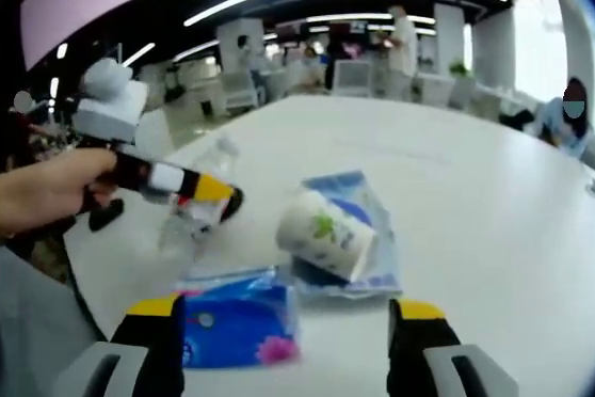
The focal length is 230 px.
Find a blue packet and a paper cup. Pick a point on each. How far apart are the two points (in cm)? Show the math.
Blue packet: at (242, 321), depth ≈ 18.2 cm
Paper cup: at (318, 233), depth ≈ 19.7 cm
Gap in the image plane ≈ 10.6 cm
Depth gap = 19.7 − 18.2 = 1.5 cm
Distance = √(gap in the image plane² + depth gap²) = √(10.6² + 1.5²) = 10.7 cm
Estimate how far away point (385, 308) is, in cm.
18.7
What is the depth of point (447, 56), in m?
3.121
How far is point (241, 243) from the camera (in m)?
0.288
